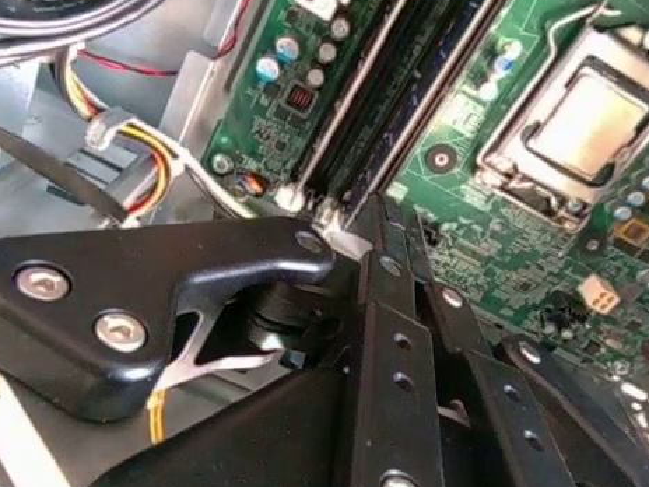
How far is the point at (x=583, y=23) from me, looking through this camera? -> 18.6 cm
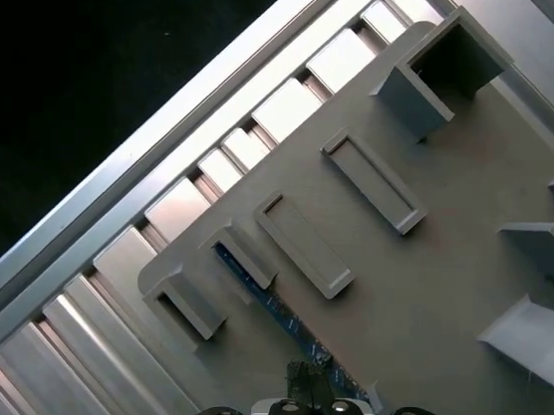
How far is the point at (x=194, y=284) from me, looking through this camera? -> 20.6 cm
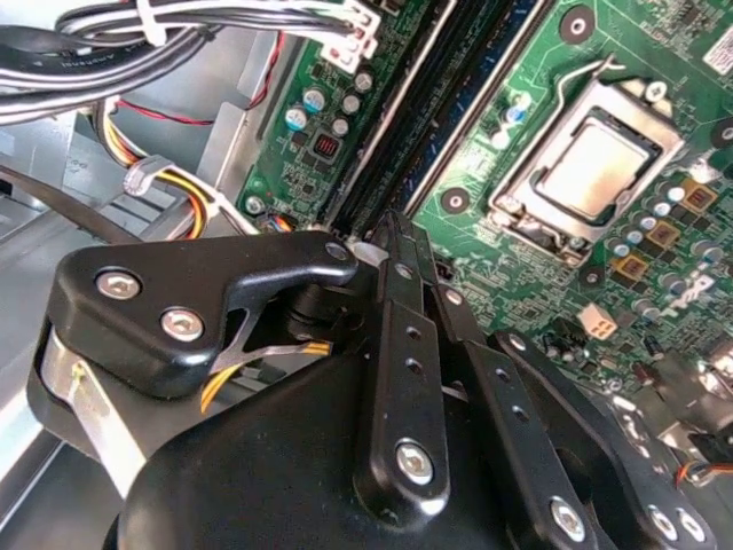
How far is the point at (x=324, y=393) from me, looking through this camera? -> 7.9 cm
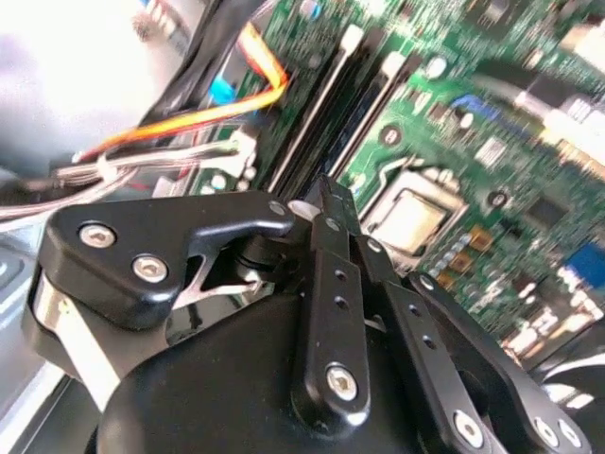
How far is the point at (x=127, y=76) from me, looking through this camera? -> 20.3 cm
